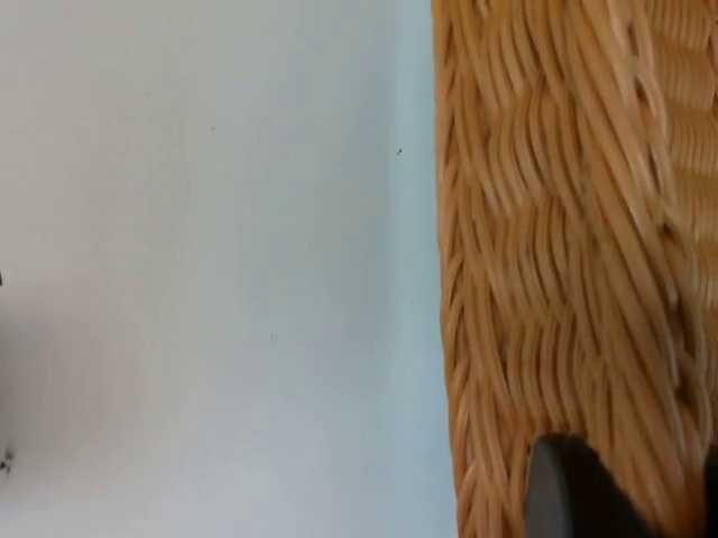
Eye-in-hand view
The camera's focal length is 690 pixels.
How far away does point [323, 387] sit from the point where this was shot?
Approx. 12.3 inches.
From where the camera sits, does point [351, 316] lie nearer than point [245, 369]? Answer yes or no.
No.
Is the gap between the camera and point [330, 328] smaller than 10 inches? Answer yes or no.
No.
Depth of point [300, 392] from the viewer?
Approx. 11.8 inches.
